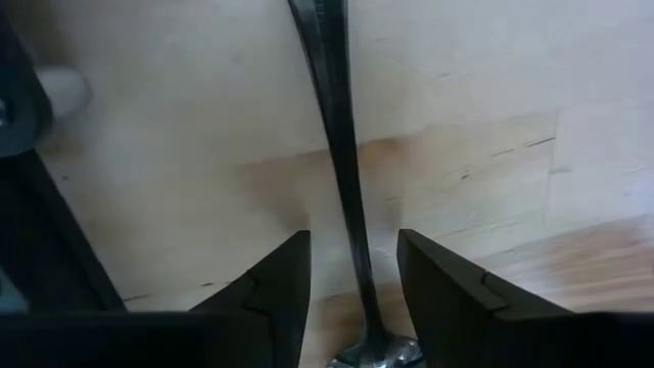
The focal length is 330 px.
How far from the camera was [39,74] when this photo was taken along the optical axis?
0.082 metres

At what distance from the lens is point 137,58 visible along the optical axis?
84 mm

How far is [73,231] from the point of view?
0.333 feet

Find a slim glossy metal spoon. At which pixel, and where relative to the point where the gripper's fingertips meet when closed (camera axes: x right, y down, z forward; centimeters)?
(342, 194), offset (-0.6, -1.7, -0.4)

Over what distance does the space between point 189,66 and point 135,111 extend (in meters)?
0.020

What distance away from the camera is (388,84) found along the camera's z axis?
0.092m

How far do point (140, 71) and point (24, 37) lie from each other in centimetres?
2.7

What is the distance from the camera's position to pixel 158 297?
11.9 cm

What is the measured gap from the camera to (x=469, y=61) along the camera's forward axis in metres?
0.092

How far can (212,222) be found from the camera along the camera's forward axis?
10.7 cm

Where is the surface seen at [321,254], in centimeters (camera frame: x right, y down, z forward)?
(-0.3, 2.3, 11.6)

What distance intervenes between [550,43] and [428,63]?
0.035m

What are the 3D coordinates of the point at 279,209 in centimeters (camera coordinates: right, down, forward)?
(-1.6, 0.7, 10.7)

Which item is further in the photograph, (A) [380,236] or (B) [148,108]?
(A) [380,236]

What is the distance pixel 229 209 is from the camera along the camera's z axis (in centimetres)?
10.5

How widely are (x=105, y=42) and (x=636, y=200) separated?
17.4 centimetres

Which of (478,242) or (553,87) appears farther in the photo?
(478,242)
